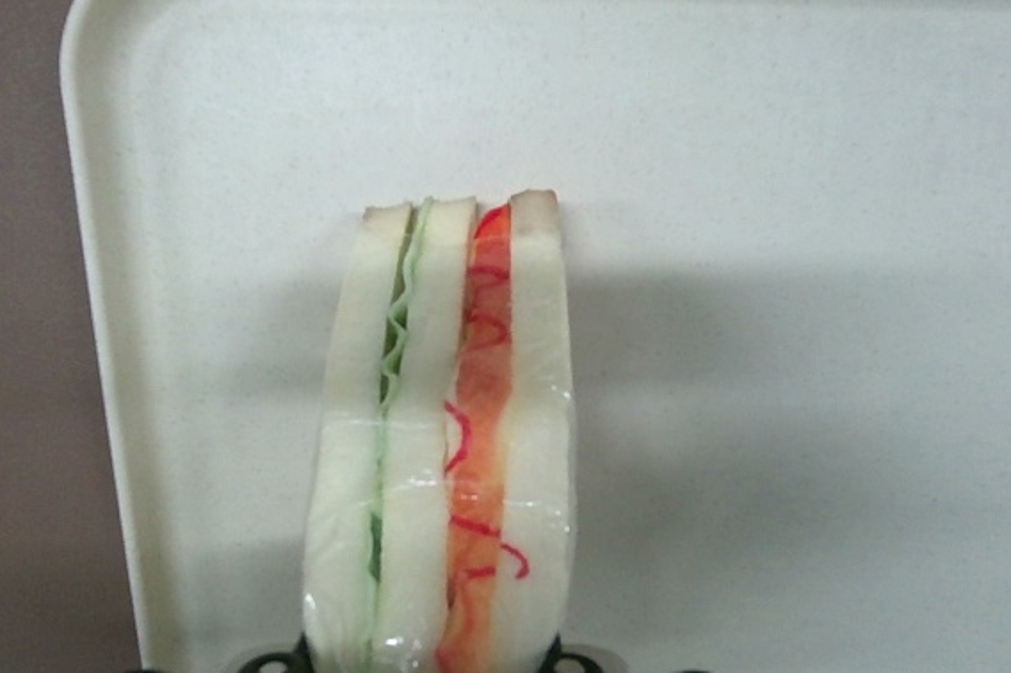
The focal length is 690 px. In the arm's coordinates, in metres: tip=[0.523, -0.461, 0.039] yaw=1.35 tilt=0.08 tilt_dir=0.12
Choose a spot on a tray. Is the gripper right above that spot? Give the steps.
Tray: pixel (800, 154)
Spot straight below the gripper: (443, 611)
Error right in the image ≈ 0.092 m
Error up in the image ≈ 0.106 m
Image right, in the arm's axes = (cos(yaw), sin(yaw)) = (cos(1.35), sin(1.35)) = (0.219, 0.976)
Image up, in the arm's axes = (-sin(yaw), cos(yaw)) = (-0.976, 0.219)
Move = error right × image right + error up × image up = 0.092 × (0.219, 0.976) + 0.106 × (-0.976, 0.219) = (-0.083, 0.113) m
Goal = tip + move = (0.523, -0.461) + (-0.083, 0.113) = (0.440, -0.348) m
Distance to move = √((-0.083)² + 0.113²) = 0.140 m
Lined up (within 0.02 m)? 0.140 ≥ 0.02, so no
